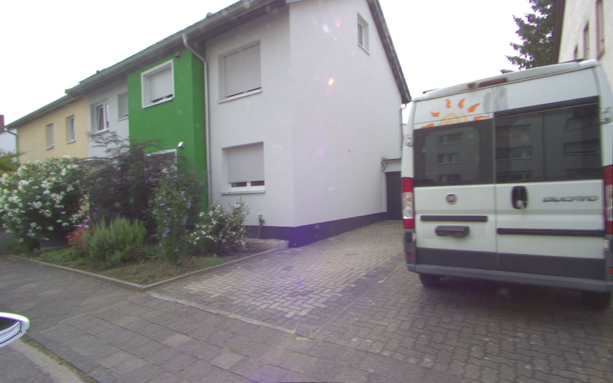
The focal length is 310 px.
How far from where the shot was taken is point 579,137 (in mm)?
2856

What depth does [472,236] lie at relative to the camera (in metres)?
3.42

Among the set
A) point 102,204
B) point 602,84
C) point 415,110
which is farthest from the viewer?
point 102,204

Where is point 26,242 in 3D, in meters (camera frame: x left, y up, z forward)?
(7.92, -1.24, 8.85)

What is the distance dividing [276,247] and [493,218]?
5224 mm

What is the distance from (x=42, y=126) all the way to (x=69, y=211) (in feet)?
40.9

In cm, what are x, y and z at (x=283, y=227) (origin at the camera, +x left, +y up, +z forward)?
(62, -75, 811)

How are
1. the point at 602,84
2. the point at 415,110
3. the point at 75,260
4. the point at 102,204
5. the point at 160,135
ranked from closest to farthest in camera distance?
the point at 602,84, the point at 415,110, the point at 75,260, the point at 102,204, the point at 160,135

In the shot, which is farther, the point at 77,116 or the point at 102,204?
the point at 77,116

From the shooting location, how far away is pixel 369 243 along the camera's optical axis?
843 centimetres

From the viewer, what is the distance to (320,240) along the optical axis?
895 centimetres

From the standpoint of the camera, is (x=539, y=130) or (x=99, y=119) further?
(x=99, y=119)

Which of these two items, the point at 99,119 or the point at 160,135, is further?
the point at 99,119

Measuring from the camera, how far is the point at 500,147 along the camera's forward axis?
10.7 ft

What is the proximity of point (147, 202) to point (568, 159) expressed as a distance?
8808 millimetres

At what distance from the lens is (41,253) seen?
7.79 metres

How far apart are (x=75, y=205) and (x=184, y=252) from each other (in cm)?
440

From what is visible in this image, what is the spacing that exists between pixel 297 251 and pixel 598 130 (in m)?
5.83

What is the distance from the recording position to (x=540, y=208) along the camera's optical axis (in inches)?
122

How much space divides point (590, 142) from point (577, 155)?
15cm

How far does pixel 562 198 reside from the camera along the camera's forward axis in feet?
9.83

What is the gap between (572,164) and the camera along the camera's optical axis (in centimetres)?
291

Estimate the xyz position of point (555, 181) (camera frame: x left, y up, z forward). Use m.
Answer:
(-2.37, 0.14, 2.99)
